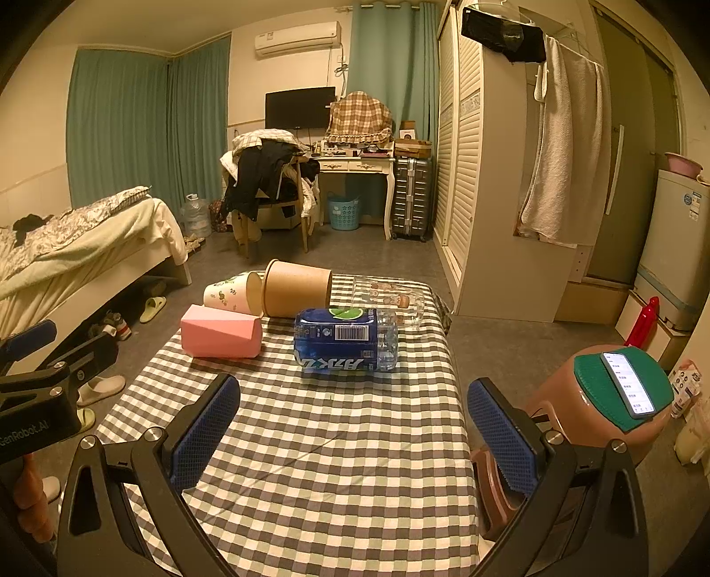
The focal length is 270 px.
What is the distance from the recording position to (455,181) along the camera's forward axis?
1.670 m

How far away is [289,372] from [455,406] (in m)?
0.192

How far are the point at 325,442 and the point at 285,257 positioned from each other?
186.4 cm

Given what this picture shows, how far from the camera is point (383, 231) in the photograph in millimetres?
2563

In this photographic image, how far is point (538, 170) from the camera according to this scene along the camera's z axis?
2.918 feet

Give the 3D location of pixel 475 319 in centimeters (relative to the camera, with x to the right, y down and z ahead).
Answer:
(61.0, 10.9, 130.1)

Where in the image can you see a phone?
[628, 384]

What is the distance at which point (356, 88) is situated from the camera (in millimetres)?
2056

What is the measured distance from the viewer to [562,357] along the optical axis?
3.340 ft

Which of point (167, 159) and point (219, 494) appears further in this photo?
point (167, 159)

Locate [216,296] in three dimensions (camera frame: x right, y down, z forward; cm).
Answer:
(-20.5, -0.2, 36.7)

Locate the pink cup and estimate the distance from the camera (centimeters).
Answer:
(221, 332), 29.6 centimeters

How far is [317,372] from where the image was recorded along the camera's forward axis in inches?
12.22

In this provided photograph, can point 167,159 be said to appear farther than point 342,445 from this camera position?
Yes

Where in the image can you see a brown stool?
(590,409)

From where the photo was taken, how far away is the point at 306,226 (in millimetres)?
1991

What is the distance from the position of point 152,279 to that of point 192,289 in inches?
14.47

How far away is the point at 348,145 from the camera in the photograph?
2.173 meters

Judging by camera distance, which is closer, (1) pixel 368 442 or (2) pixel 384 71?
(1) pixel 368 442

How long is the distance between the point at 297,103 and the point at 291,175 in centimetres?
119.3
